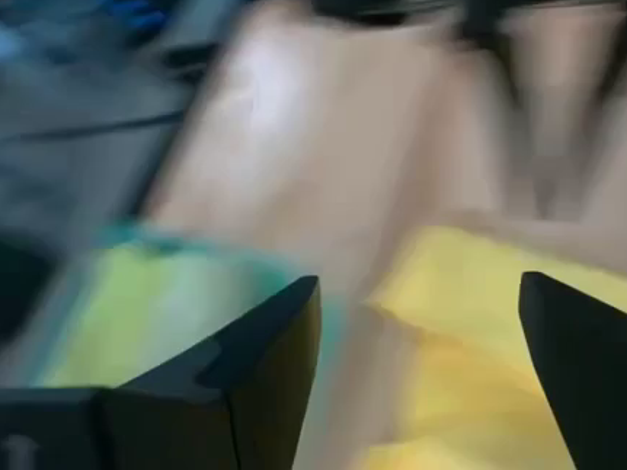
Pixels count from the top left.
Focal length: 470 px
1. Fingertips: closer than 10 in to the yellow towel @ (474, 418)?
Yes.
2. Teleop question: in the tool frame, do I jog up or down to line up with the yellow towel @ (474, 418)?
Down.
